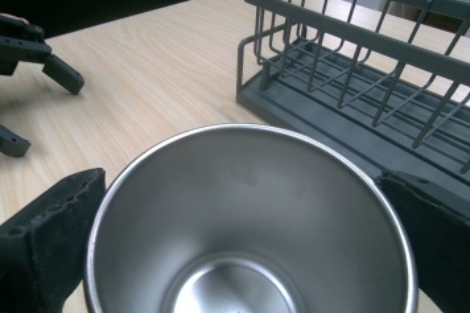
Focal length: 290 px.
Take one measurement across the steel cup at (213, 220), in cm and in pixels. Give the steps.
Real size ≈ 7.4 cm
Edges: (95, 220), (399, 220)
Size in the image = 399 − 95 = 304 px
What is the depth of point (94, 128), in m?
0.27
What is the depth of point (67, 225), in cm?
6.4
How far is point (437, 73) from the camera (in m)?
0.14
